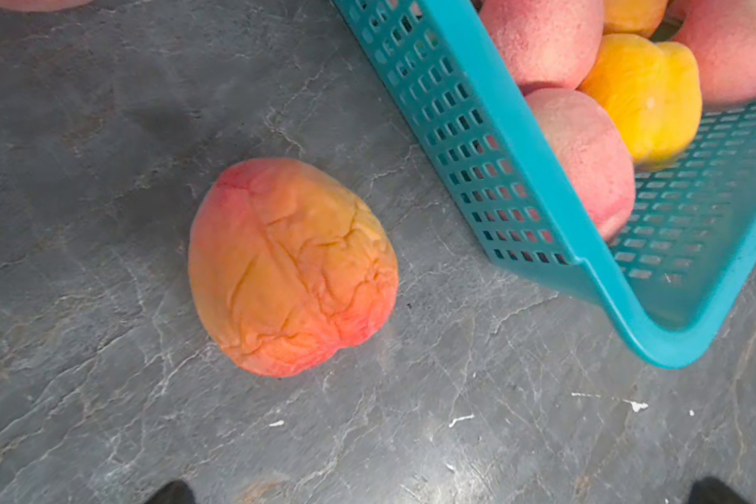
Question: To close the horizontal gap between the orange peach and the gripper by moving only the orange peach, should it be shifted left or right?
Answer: right

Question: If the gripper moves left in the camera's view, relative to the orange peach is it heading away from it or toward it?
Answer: toward it

